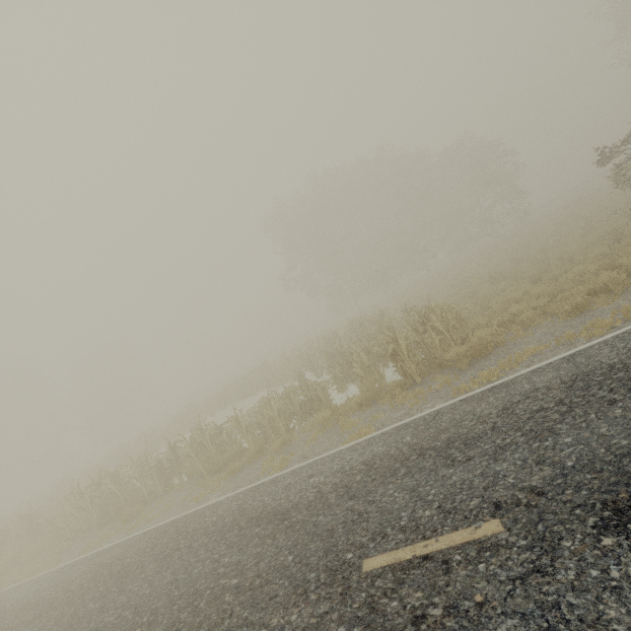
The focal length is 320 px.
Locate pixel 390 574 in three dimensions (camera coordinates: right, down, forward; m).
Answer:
(0.89, 3.04, 3.71)

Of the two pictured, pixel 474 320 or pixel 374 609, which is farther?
pixel 474 320

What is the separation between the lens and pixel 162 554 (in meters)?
7.24

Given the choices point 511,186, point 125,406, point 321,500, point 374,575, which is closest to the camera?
point 374,575

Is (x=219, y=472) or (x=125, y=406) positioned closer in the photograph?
(x=219, y=472)

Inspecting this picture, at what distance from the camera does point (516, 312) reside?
33.9ft

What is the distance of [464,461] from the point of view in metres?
4.84

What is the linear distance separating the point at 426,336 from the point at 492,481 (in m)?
5.57

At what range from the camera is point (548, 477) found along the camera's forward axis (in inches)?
150

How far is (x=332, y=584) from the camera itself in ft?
13.1

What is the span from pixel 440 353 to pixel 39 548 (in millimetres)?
18854

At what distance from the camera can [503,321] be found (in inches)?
392

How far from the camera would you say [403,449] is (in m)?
6.13

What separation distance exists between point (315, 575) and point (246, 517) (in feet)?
10.1

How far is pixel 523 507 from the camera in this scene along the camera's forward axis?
362 centimetres

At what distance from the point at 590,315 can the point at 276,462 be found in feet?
30.2

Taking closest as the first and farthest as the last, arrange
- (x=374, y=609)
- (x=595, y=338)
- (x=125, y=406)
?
1. (x=374, y=609)
2. (x=595, y=338)
3. (x=125, y=406)

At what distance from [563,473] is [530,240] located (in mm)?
24293

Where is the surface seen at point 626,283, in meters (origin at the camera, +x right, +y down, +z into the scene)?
(7.71, -0.79, 7.82)

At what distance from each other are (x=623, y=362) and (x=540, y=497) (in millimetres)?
3165

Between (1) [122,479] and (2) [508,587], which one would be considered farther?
(1) [122,479]

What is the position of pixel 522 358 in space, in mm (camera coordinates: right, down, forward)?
(4892, 1016, 7473)
